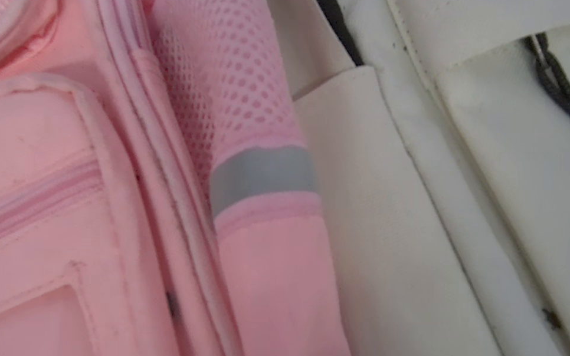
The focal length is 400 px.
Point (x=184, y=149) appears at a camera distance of 11.2 cm.
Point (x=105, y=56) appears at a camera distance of 11.8 cm.
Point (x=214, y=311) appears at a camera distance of 9.9 cm.
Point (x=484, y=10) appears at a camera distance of 14.1 cm.
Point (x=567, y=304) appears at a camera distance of 12.0 cm.
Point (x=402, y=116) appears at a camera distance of 13.6 cm.
